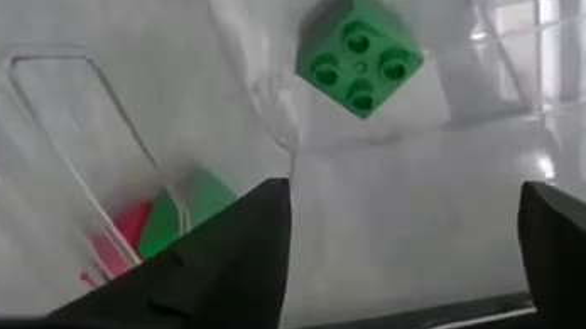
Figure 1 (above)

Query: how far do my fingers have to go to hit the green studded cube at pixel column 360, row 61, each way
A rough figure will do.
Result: Left by 1 centimetre / up by 0 centimetres / forward by 9 centimetres.
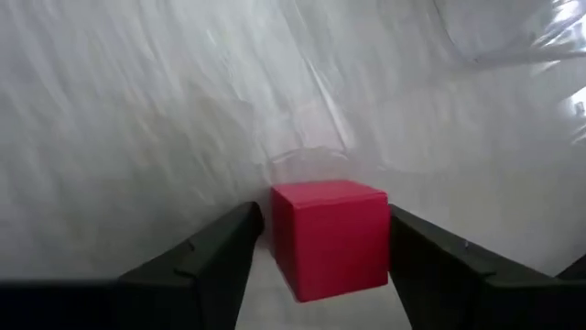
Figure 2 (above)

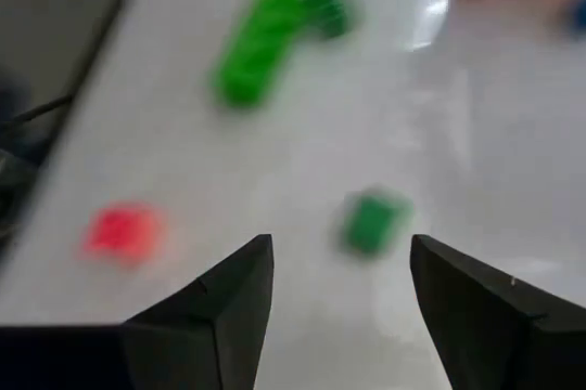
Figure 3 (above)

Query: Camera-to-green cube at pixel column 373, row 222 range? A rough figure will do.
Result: 21 centimetres.
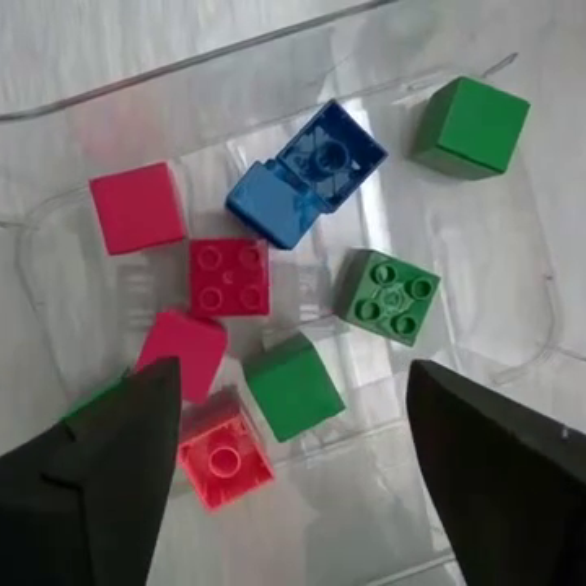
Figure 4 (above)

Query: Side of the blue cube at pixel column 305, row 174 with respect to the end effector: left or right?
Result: Right.
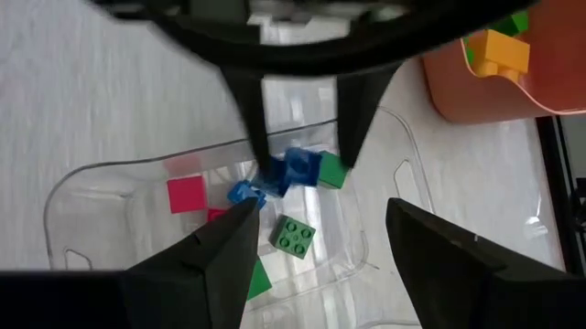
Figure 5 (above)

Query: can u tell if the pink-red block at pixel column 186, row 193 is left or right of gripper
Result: Left.
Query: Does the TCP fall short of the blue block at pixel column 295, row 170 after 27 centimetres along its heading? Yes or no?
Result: No.
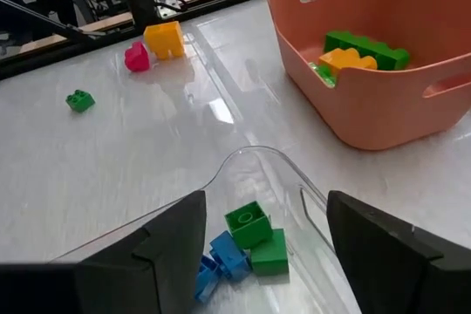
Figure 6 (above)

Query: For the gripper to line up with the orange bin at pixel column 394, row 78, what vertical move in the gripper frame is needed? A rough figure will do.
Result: Up by 4 centimetres.
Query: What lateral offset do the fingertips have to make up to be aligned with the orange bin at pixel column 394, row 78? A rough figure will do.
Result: Right by 12 centimetres.
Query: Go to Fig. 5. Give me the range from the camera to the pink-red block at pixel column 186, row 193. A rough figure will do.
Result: 26 centimetres.
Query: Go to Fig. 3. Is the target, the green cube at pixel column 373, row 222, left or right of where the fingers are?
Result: Right.
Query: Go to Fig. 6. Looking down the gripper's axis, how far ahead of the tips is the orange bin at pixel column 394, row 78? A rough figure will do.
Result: 15 centimetres.
